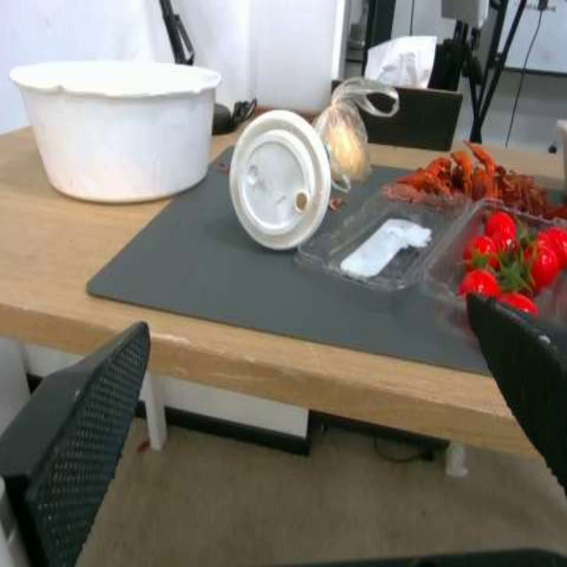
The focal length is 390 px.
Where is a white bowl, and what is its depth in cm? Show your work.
Pixel: (120, 127)
Edge pixels: (34, 131), (210, 131)
Apparent span = 210 - 34 = 176 px
Actual span ≈ 18.5 cm
Depth = focal length * actual span / apparent span = 390 * 18.5 / 176 = 41.0 cm
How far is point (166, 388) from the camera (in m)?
1.212
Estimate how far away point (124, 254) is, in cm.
33.5
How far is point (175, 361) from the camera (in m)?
0.254
